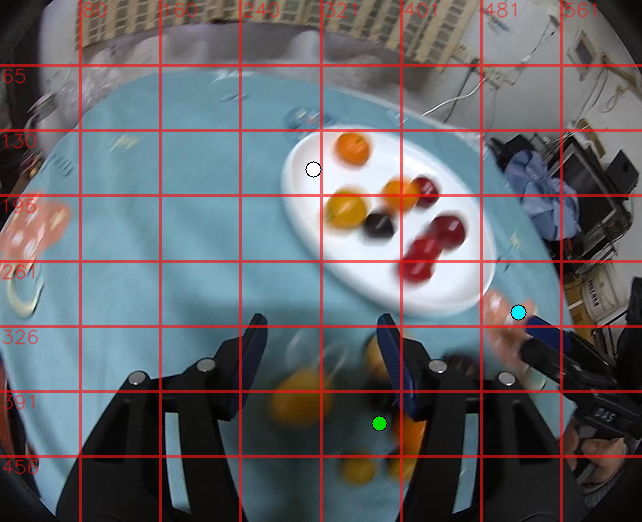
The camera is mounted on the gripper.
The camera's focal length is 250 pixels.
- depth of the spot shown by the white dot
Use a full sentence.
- Along the camera's viewing axis, the spot shown by the white dot is 25.7 centimetres out.
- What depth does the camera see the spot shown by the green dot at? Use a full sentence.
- The spot shown by the green dot sits 15.0 centimetres from the camera.
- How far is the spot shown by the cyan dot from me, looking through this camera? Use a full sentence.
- The spot shown by the cyan dot appears at a camera distance of 24.2 centimetres.
